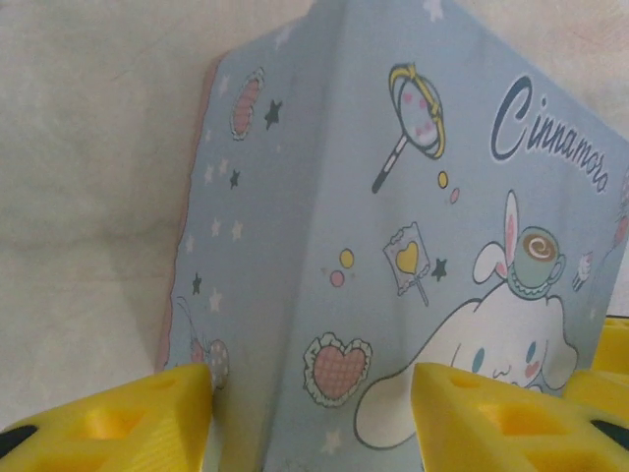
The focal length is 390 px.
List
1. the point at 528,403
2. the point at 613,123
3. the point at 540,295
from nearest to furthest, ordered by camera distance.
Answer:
the point at 528,403, the point at 540,295, the point at 613,123

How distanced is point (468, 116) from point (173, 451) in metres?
0.097

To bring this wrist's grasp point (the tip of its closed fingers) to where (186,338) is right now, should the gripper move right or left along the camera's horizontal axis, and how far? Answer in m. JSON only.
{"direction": "left", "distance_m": 0.037}

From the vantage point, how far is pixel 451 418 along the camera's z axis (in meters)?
0.070

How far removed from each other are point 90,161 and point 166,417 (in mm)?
81

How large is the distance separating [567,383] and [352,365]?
10.5 cm

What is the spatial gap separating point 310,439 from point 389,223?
5.0 centimetres

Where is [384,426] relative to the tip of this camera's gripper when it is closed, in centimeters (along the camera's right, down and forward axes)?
(1.8, 1.2, 0.3)

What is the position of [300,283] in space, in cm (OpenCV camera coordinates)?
(-0.2, 0.9, 7.8)

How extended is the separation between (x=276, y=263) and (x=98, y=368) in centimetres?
8.4

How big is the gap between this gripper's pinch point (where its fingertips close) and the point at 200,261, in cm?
4.8

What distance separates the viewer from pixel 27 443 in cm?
5.9

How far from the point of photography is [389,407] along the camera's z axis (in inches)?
3.78

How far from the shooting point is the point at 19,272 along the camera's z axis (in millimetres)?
108

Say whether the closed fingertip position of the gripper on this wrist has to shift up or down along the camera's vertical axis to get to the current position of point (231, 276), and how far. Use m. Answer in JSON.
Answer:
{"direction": "up", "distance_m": 0.025}

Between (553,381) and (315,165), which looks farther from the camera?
(553,381)

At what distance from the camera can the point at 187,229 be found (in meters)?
0.124

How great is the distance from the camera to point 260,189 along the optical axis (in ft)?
0.299

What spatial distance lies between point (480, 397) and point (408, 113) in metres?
0.059

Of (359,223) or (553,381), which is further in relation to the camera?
(553,381)

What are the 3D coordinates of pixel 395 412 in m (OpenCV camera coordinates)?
(0.022, 0.044, 0.097)

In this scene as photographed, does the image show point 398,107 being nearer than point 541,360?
Yes

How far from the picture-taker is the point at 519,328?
4.85 inches

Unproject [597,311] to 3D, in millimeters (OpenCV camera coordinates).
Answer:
(120, 31, 159)

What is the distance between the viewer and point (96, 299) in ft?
0.395

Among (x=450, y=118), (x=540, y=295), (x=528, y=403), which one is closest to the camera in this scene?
(x=528, y=403)

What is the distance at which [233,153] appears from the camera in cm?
10.5
